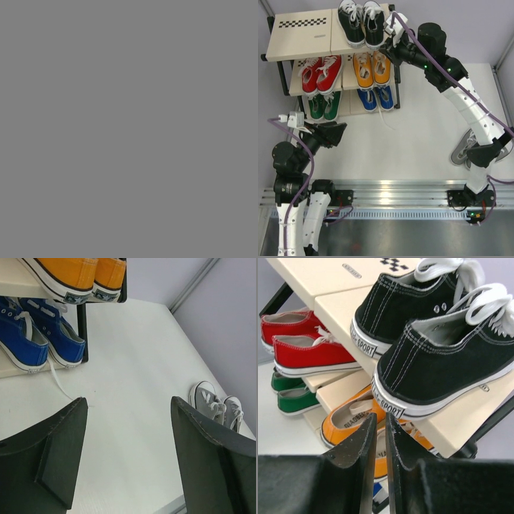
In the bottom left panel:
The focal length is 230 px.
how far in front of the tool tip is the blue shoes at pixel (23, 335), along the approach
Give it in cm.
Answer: Roughly 26.4 cm.
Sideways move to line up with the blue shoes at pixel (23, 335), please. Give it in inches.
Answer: Left: 8.1 in.
